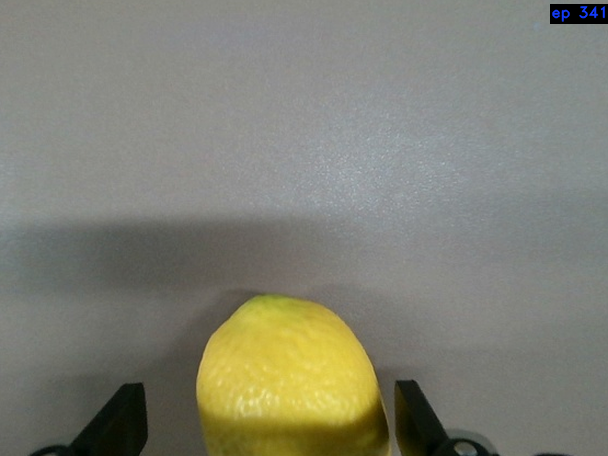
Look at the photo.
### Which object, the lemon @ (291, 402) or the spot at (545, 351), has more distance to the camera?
the spot at (545, 351)

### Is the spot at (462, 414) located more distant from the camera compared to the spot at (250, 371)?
yes

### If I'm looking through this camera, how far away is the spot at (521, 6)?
17.3 cm

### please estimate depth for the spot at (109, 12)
16.5 cm

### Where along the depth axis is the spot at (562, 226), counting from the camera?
17.8 cm

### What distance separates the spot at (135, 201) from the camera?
16.9 cm

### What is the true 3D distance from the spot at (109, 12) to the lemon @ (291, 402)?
15.9 cm

